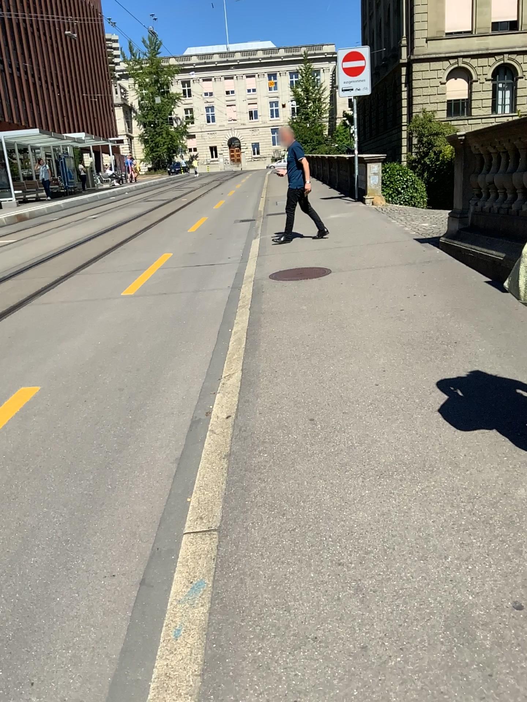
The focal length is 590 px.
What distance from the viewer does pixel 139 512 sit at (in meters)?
2.62

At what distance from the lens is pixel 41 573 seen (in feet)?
7.54

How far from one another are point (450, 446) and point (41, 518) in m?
1.90

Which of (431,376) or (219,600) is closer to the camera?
(219,600)

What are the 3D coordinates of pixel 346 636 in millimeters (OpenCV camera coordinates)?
(241, 853, 1739)

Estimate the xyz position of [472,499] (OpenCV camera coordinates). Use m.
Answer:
(0.82, 0.59, 2.30)

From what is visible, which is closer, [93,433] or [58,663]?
[58,663]

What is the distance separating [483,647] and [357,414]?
1577 millimetres

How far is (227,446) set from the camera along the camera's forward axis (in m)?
2.96

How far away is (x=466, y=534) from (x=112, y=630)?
128 centimetres

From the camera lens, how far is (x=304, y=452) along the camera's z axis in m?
2.81

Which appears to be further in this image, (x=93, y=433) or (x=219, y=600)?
(x=93, y=433)

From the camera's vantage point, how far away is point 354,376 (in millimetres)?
3660

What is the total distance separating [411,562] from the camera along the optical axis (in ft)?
6.58

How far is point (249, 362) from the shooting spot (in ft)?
13.3

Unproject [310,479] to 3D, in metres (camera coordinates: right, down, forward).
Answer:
(0.20, 0.57, 2.57)

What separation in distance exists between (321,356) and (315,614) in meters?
2.32

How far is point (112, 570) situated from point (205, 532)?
1.26 ft

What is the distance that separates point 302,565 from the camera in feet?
6.74

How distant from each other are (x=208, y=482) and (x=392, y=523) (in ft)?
2.83

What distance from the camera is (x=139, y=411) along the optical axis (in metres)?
3.73
